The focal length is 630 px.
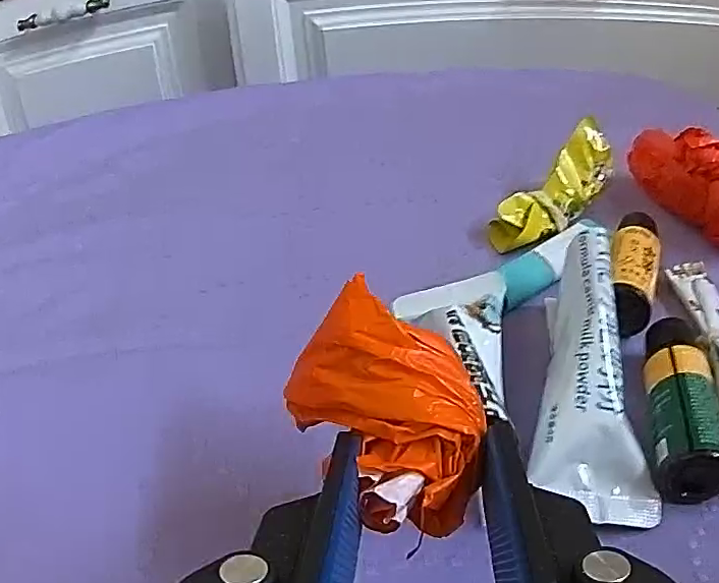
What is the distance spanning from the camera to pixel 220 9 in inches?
24.52

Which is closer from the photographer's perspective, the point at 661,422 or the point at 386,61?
the point at 661,422

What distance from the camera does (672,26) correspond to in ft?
2.02

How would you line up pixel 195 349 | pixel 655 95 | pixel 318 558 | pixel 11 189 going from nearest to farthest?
pixel 318 558 → pixel 195 349 → pixel 11 189 → pixel 655 95

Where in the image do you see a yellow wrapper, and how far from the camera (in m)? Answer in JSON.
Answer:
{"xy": [557, 188], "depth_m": 0.283}

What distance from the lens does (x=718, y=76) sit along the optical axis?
0.65 meters

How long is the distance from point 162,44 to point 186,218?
0.42 m

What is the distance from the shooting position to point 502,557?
9.1cm

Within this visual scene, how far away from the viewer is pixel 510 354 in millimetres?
222

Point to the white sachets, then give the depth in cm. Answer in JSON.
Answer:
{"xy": [583, 387], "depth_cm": 17.3}

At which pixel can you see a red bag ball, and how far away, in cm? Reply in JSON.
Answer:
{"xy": [710, 188], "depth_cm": 25.2}

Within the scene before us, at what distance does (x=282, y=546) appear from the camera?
3.44 inches

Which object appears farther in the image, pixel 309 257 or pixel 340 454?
pixel 309 257

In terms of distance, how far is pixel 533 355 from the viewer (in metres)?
0.22

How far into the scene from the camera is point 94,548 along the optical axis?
0.17m

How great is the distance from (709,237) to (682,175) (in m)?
0.03

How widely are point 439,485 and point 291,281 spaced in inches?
6.62

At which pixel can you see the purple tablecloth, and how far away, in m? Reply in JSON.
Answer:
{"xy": [7, 346], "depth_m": 0.252}

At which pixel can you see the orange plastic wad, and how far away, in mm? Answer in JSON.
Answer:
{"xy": [389, 402], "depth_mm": 119}

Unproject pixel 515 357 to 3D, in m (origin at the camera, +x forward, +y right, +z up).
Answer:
(0.221, 0.056, -0.024)

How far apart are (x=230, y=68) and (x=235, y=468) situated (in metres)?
0.57

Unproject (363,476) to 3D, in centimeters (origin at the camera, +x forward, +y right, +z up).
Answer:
(11.3, 0.0, -3.5)
